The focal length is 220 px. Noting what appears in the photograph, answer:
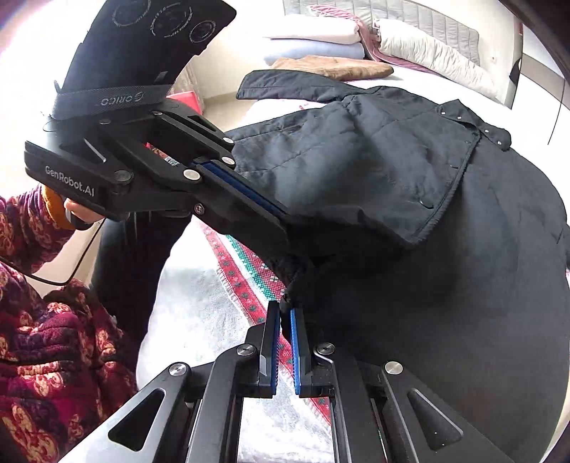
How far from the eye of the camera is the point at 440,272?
0.513 feet

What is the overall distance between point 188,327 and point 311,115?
14.54 inches

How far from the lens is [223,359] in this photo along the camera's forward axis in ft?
0.243

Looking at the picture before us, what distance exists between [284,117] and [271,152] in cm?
11.1

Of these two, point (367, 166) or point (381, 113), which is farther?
point (381, 113)

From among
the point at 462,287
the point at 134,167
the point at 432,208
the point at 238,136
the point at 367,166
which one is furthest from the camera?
the point at 238,136

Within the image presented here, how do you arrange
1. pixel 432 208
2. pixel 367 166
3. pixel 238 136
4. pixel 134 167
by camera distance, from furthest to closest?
pixel 238 136
pixel 367 166
pixel 432 208
pixel 134 167

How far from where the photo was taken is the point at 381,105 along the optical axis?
1.128ft

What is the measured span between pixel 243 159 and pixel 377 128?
0.714 ft

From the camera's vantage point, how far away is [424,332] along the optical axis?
0.434 feet

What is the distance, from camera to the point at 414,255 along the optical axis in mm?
167

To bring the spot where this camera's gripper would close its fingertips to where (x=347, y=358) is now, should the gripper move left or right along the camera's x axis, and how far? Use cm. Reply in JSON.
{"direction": "right", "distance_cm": 2.2}

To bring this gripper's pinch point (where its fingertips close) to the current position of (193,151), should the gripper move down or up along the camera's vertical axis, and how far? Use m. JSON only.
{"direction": "up", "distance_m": 0.092}

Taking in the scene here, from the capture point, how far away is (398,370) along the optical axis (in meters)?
0.064

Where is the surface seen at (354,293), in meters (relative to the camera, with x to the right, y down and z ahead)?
(0.052, 0.035, 0.162)

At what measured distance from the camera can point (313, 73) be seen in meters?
0.471

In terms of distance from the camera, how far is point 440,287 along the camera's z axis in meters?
0.149

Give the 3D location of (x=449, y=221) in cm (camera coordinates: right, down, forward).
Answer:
(17.0, -2.8, 18.4)

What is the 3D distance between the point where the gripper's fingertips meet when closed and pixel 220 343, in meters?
0.059

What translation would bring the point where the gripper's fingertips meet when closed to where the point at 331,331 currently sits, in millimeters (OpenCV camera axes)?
(32, 25, 22)

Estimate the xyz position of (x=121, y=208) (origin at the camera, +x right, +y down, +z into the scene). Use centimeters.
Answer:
(-7.1, -1.7, 7.4)

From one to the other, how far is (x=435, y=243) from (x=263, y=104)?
0.480m

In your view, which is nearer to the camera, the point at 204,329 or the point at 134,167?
the point at 134,167

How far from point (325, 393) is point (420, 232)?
16.5 centimetres

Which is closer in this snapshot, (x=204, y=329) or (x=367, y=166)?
(x=204, y=329)

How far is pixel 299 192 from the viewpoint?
8.96 inches

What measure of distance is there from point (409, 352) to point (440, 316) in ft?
0.135
